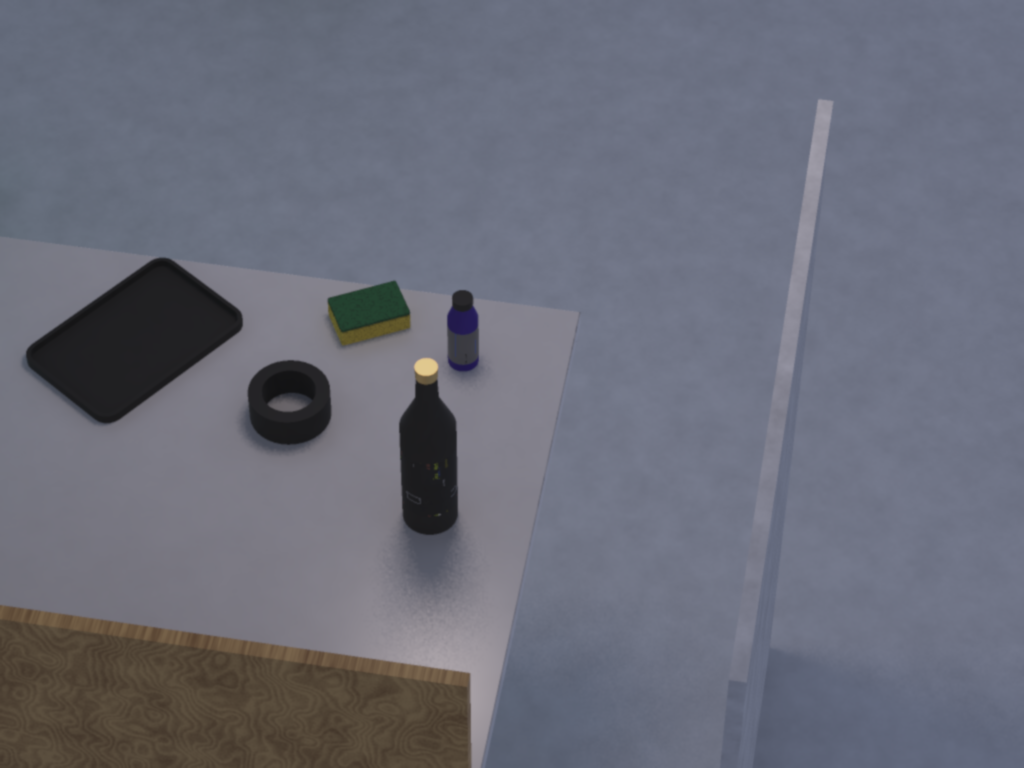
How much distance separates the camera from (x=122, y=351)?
421.7cm

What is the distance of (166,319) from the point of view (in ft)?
13.971

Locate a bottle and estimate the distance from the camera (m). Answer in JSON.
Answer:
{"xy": [463, 332], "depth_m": 4.136}

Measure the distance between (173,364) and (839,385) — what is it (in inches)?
57.09

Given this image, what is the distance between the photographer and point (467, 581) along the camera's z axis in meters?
3.951

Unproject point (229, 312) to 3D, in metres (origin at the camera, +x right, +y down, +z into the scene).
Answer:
(-0.409, -0.103, 4.268)

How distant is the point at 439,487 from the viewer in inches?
154.77

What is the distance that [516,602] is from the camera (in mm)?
3929

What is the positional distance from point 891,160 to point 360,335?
1.670 meters

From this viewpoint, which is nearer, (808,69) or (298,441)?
(298,441)

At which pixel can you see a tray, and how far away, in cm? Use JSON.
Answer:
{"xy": [134, 339], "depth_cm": 423.3}

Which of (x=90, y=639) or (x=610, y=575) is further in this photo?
(x=610, y=575)

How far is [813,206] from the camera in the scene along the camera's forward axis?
3770 mm

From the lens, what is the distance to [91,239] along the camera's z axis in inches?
213.43

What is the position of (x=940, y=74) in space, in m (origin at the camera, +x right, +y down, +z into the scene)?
(0.831, -0.600, 5.721)

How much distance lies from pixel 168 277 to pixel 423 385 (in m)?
0.656

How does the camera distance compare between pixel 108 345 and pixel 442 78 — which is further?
pixel 442 78

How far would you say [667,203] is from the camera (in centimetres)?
548.7

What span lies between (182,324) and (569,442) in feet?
3.426
